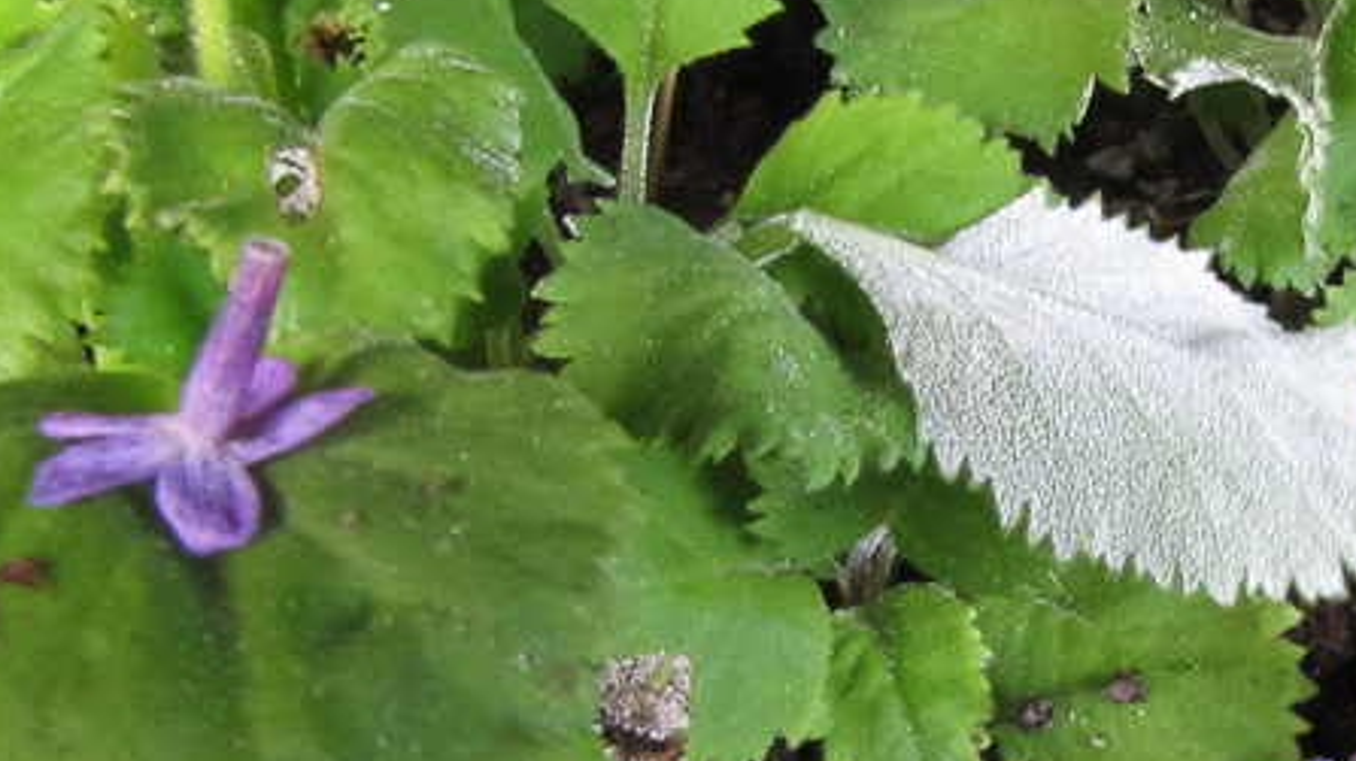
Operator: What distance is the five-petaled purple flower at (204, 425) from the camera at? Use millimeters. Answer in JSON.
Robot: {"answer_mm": 120}
